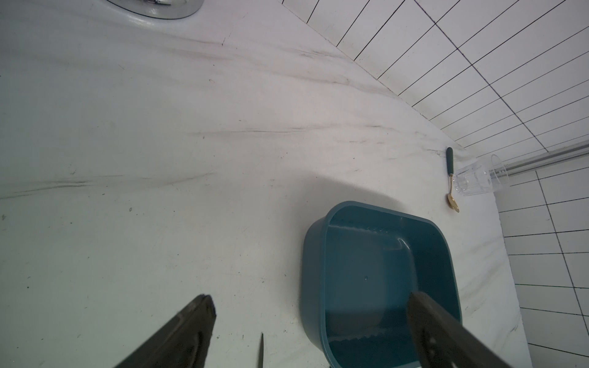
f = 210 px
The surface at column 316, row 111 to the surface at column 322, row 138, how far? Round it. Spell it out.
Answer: five centimetres
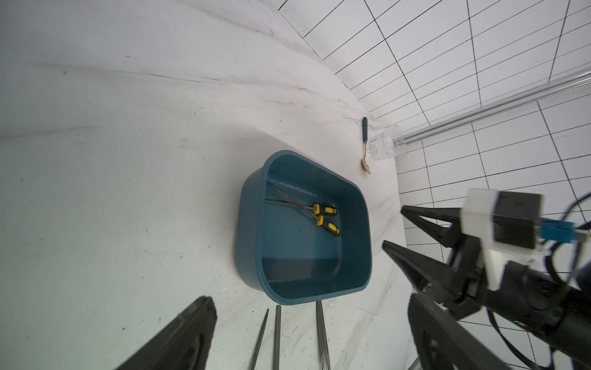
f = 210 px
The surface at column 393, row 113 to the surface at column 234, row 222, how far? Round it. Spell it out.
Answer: sixty-nine centimetres
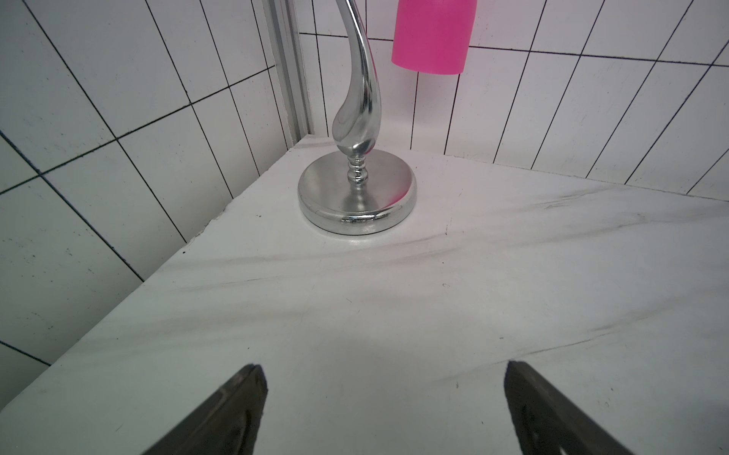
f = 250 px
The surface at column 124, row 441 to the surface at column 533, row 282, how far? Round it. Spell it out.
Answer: thirty-two centimetres
